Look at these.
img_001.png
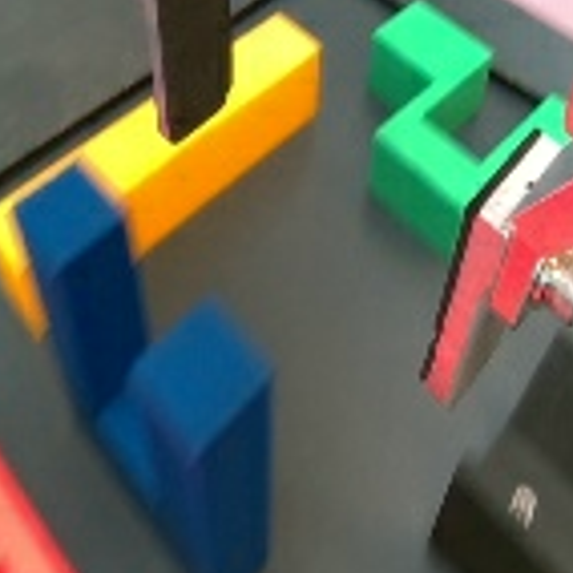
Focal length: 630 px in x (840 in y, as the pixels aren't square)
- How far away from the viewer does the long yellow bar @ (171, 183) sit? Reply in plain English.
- Approximately 33.6 cm.
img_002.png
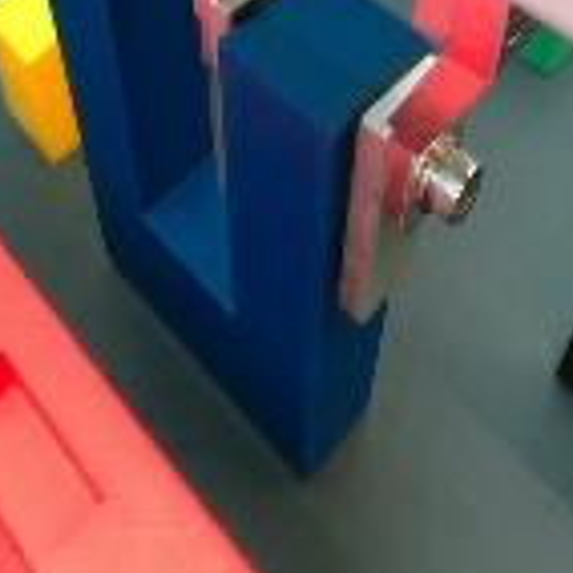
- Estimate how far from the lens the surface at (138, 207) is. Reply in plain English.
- That's 20.0 cm.
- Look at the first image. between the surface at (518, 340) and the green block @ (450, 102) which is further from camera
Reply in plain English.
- Probably the green block @ (450, 102).
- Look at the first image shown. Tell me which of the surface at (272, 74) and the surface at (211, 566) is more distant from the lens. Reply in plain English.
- The surface at (272, 74) lies farther out.
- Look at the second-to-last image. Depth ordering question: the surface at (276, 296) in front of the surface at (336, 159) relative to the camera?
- yes
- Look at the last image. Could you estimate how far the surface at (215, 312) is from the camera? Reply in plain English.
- Close to 19.1 cm.
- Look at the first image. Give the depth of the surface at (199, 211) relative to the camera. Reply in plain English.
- I'd say 36.0 cm.
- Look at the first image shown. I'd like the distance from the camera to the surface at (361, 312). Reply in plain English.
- Approximately 32.7 cm.
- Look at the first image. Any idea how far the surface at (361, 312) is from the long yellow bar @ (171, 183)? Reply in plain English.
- It's about 11.2 cm.
